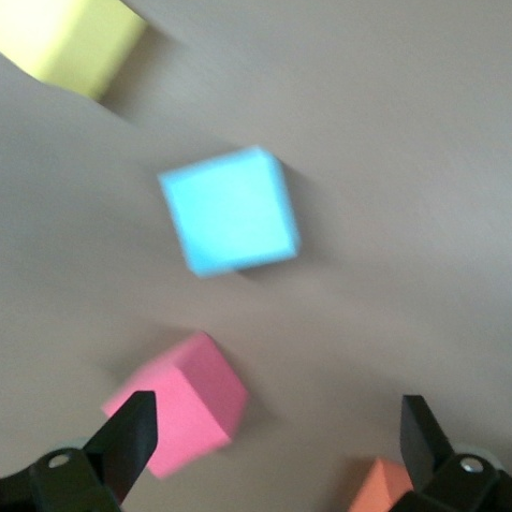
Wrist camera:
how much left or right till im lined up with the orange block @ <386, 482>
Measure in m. 0.069 metres to the right to line up with the orange block @ <386, 482>.
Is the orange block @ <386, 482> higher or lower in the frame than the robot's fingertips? The orange block @ <386, 482> is lower in the frame.
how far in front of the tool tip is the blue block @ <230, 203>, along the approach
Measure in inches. 3.1 inches from the fingertips.
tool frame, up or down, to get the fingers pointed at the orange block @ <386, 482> To aim directly at the orange block @ <386, 482>, the end effector must shift, in its own frame, down.
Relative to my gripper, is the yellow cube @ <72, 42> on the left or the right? Confirmed: left.
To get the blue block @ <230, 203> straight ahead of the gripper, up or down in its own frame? In the tool frame, pointing straight at the blue block @ <230, 203> requires the gripper to move up.
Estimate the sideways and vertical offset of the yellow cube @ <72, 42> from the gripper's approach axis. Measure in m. To center the yellow cube @ <72, 42> on the tool axis, the gripper moves 0.120 metres to the left and 0.177 metres up.
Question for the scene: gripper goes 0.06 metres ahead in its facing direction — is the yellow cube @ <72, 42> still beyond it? Yep.
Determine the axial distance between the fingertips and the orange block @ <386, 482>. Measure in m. The orange block @ <386, 482>: 0.127 metres.
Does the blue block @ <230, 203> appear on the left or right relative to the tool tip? From what I can see, left.
